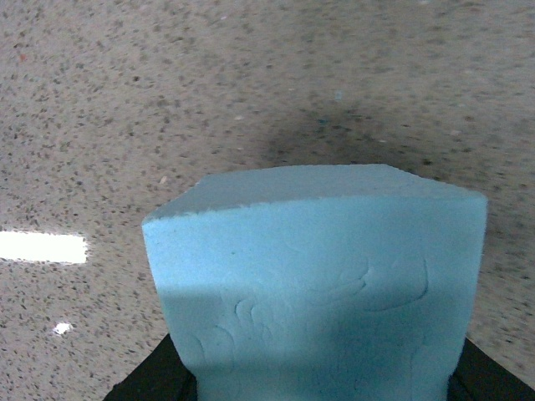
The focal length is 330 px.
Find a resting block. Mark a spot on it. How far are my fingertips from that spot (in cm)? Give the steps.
Where the fingertips would meet: pixel (294, 279), depth ≈ 10.0 cm
Resting block: pixel (313, 283), depth ≈ 5.7 cm
Ahead = object depth − fingertip depth = 5.7 − 10.0 = -4.3 cm
Right of the fingertips ≈ 0.0 cm
Down from the fingertips ≈ -0.9 cm
Straight-line distance = √(ahead² + right² + down²) = √((-4.3)² + 0.0² + (-0.9)²) = 4.4 cm
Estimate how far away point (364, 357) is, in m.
0.06
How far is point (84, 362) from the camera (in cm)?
17.9
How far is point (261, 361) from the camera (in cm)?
6.1
